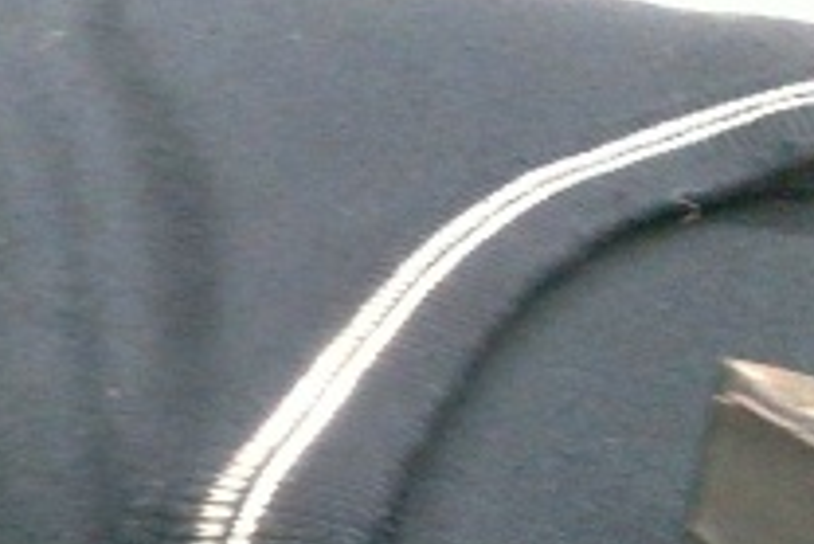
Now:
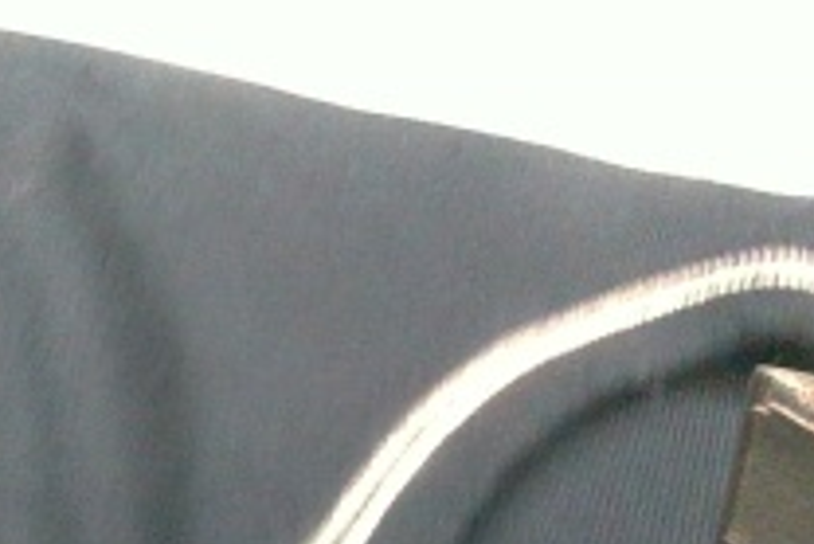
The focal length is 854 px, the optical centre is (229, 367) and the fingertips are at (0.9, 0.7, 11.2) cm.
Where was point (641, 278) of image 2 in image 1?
[680, 109]
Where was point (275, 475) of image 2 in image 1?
[296, 294]
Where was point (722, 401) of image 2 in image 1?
[756, 227]
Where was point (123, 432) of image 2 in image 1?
[147, 257]
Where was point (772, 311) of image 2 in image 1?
out of view
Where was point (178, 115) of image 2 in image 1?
out of view
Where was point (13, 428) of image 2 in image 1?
[42, 255]
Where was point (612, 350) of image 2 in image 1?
[645, 176]
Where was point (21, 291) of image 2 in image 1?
[49, 136]
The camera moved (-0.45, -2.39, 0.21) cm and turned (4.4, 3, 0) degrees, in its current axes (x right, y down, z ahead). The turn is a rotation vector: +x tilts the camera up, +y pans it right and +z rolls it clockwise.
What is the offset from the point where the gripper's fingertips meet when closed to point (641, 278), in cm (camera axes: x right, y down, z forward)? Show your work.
Match in image 1: (680, 109)
Lens distortion: small
With the camera's turn undone = (680, 109) rotated by (-4.4, -3, 0) degrees = (616, 185)
Parallax in y = 185 − 278 = -93 px
Pixels from centre = 185 − 367 = -182 px
Depth = (focal length × move down − pixels from centre × move ahead) / parallax = (854 × (-2.39) − (-182) × 0.21) / (-93) = (-2041.06 − (-38.22)) / (-93) = -2002.84 / (-93) = 21.5 cm
Right of the camera = (x − centre x) × depth / focal length = (641 − 229) × 21.5 / 854 = 10.4 cm
Down from the camera = (y − centre y) × depth / focal length = (278 − 367) × 21.5 / 854 = -2.2 cm
From the fingertips = (right, down, depth) − fingertips = (10.4, -2.2, 21.5) − (0.9, 0.7, 11.2) = (9.5, -2.9, 10.3) cm
Between the fingers? no
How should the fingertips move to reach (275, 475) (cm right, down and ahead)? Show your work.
Match in image 1: (296, 294)
Lens distortion: small
With the camera's turn undone = (296, 294) rotated by (-4.4, -3, 0) degrees = (251, 360)
Parallax in y = 360 − 475 = -115 px
Pixels from centre = 360 − 367 = -7 px
Depth = (focal length × move down − pixels from centre × move ahead) / parallax = (854 × (-2.39) − (-7) × 0.21) / (-115) = (-2041.06 − (-1.47)) / (-115) = -2039.59 / (-115) = 17.7 cm
Right of the camera = (x − centre x) × depth / focal length = (275 − 229) × 17.7 / 854 = 1.0 cm
Down from the camera = (y − centre y) × depth / focal length = (475 − 367) × 17.7 / 854 = 2.2 cm
From the fingertips = (right, down, depth) − fingertips = (1.0, 2.2, 17.7) − (0.9, 0.7, 11.2) = (0.1, 1.5, 6.5) cm
Between the fingers? no
